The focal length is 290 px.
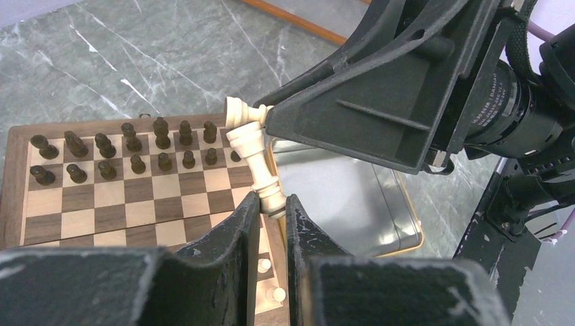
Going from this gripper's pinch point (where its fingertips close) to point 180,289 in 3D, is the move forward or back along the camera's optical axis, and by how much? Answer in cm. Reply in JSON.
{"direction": "back", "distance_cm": 10.6}

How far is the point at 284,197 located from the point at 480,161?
1.833 ft

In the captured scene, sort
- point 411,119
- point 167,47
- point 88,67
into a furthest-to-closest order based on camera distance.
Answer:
point 167,47 → point 88,67 → point 411,119

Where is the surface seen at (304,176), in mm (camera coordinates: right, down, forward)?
(26, 18, 439)

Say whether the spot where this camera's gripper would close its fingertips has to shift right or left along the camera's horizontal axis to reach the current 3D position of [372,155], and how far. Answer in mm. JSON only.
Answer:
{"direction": "right", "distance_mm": 50}

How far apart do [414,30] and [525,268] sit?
1.744 ft

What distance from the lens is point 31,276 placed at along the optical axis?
0.033m

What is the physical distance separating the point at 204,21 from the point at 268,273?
43.7 cm

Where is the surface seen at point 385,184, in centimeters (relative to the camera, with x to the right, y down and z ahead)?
(15.8, 3.1, 46.9)

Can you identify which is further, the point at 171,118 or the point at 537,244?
the point at 537,244

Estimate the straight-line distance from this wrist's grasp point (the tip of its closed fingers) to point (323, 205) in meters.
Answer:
0.288

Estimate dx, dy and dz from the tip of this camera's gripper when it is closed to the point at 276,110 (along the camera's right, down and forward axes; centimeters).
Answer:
(0.1, -4.2, -1.8)

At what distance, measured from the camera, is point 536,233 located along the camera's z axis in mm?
515

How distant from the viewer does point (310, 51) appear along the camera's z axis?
21.80 inches

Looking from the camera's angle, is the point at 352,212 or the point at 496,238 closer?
the point at 352,212

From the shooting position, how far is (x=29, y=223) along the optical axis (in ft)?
0.981

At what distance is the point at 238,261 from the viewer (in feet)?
0.246

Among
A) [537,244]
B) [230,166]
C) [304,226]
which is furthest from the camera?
[537,244]

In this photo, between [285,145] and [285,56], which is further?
[285,56]

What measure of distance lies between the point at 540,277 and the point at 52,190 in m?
0.713

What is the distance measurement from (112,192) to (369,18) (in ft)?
1.048

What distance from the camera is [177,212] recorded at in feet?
1.129

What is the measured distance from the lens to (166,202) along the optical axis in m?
0.346

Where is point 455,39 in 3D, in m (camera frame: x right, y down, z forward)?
(0.079, -0.059, 0.135)

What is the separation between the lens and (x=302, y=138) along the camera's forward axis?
0.138 m

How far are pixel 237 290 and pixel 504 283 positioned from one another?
1.775 ft

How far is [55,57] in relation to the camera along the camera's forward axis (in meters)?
0.410
